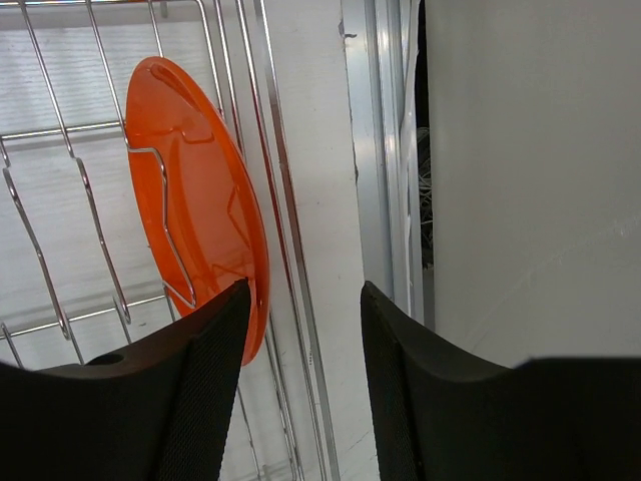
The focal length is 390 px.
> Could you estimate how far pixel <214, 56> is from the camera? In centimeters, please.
25.0 cm.
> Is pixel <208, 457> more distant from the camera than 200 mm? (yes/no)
No.
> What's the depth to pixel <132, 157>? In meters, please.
0.216 m.
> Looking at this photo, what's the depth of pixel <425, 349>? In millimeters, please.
84 mm.
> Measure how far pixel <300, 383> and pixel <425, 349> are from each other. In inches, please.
10.8 in.
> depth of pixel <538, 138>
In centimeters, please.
25.7 cm.
